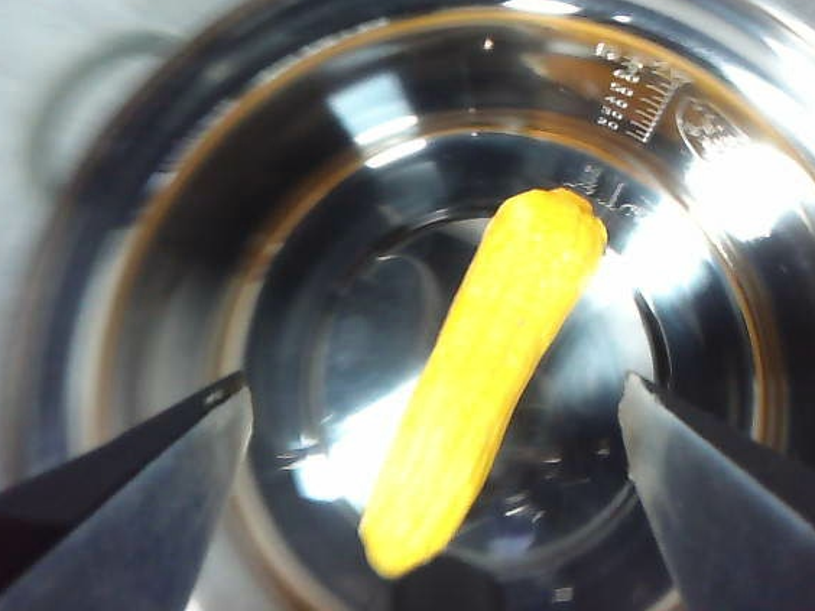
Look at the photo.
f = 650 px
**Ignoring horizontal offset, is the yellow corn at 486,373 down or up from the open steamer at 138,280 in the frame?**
down

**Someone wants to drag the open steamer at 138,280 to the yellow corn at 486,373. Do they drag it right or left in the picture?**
right

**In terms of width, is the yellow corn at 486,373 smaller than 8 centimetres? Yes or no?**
yes

